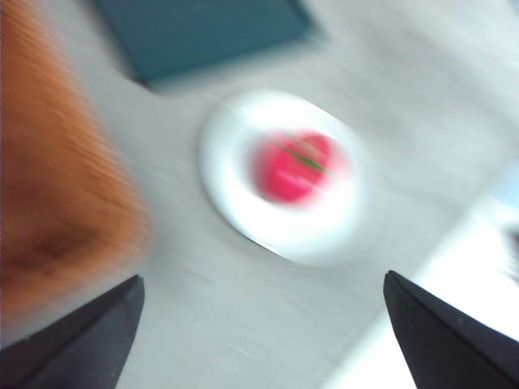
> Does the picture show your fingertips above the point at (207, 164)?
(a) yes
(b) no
b
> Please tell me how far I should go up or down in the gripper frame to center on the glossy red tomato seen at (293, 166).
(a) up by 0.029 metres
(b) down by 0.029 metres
b
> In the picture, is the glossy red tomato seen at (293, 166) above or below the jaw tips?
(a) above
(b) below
a
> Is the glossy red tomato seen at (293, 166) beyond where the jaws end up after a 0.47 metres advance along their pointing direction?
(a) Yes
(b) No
b
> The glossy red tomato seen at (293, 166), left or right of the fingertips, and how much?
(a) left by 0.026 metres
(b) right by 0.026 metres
b
